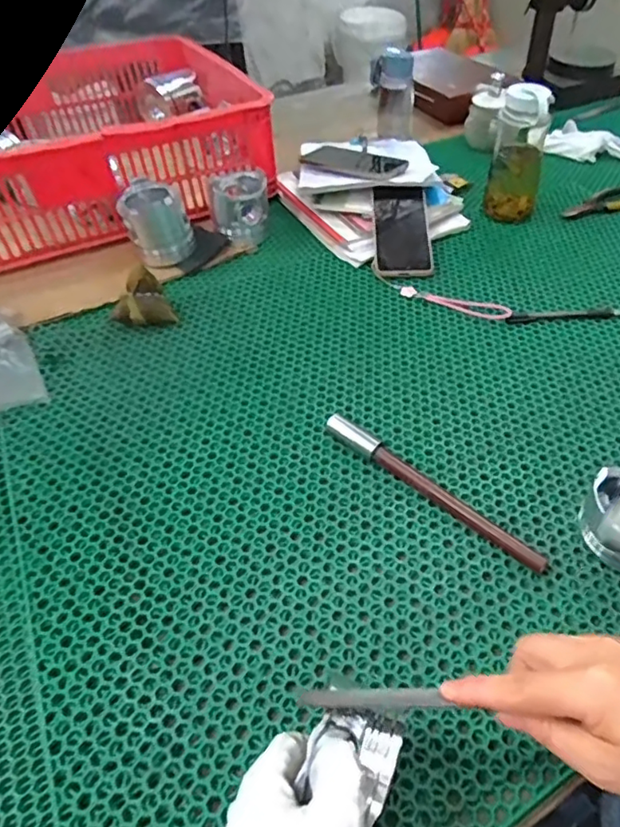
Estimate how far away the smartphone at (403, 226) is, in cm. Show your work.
Edges: (403, 186), (403, 277)
Real span parallel to the image plane ≈ 12.8 cm
Span in the image = 277 - 186 = 91 px
Focal length ≈ 560 px
Distance = focal length · real span / span in the image = 560 · 12.8 / 91 = 78.8 cm
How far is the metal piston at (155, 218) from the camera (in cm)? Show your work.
Edges: (137, 179), (178, 265)
Real span parallel to the image plane ≈ 13.1 cm
Span in the image = √((178 - 137)² + (265 - 179)²) = 95 px
Distance = focal length · real span / span in the image = 560 · 13.1 / 95 = 77.2 cm
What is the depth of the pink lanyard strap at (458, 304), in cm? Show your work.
Edges: (393, 286), (513, 312)
Real span parallel to the image plane ≈ 15.7 cm
Span in the image = √((513 - 393)² + (312 - 286)²) = 123 px
Distance = focal length · real span / span in the image = 560 · 15.7 / 123 = 71.5 cm
